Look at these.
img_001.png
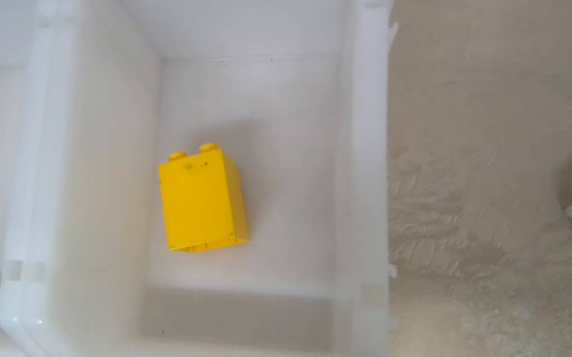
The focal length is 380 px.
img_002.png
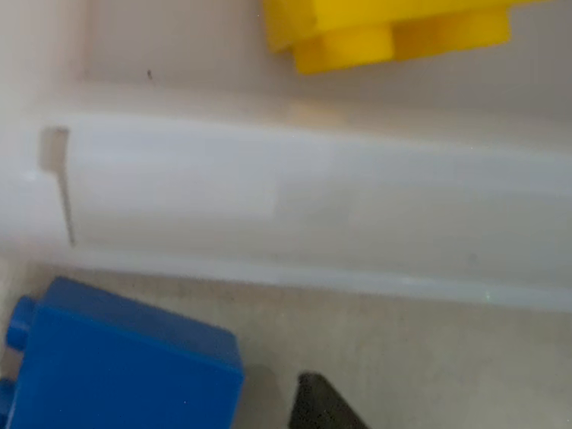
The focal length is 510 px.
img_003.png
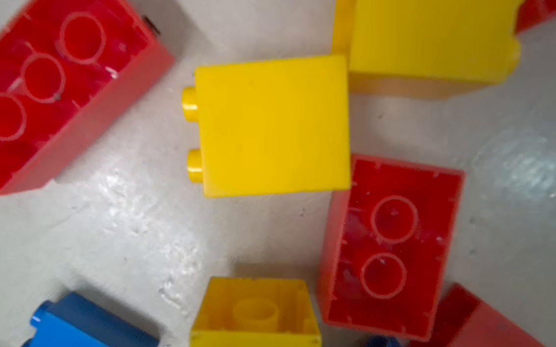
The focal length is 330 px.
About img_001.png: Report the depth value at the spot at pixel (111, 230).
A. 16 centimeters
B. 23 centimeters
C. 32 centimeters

A. 16 centimeters

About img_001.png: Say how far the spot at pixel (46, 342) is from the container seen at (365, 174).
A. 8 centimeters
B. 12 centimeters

B. 12 centimeters

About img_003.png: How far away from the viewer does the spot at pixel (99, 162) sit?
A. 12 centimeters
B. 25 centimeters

A. 12 centimeters

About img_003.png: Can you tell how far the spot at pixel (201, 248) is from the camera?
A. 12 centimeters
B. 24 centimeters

A. 12 centimeters

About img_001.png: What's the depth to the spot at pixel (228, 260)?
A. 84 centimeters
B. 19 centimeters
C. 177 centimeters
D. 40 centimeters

B. 19 centimeters

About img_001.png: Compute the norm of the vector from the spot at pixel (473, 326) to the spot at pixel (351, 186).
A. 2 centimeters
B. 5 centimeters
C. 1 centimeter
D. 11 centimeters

D. 11 centimeters

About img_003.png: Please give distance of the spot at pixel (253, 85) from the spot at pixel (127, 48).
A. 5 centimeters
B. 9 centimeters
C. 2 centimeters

A. 5 centimeters

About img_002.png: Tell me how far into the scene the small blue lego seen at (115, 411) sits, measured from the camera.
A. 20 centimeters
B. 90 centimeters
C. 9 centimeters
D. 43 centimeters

C. 9 centimeters

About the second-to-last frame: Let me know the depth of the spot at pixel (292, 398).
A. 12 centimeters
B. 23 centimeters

A. 12 centimeters

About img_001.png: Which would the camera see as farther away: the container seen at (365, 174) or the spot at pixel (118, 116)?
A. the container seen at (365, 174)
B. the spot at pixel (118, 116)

B. the spot at pixel (118, 116)

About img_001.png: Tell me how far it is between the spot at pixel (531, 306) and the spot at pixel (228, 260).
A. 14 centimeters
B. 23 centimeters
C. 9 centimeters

A. 14 centimeters

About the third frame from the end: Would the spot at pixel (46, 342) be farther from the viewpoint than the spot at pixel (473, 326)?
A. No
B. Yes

A. No

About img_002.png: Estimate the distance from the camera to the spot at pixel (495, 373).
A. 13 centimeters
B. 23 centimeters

A. 13 centimeters

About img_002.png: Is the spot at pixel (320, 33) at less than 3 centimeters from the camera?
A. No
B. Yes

A. No

